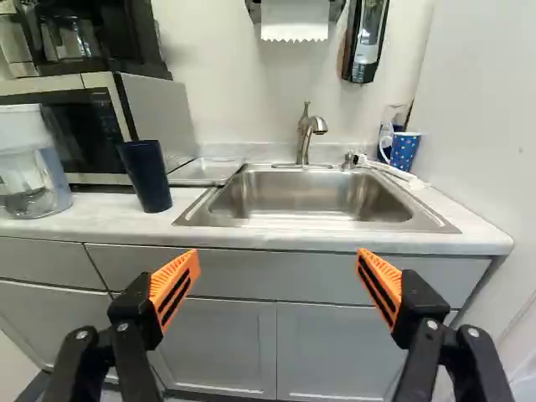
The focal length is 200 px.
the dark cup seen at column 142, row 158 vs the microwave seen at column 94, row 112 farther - the microwave
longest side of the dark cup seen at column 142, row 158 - 16.0 cm
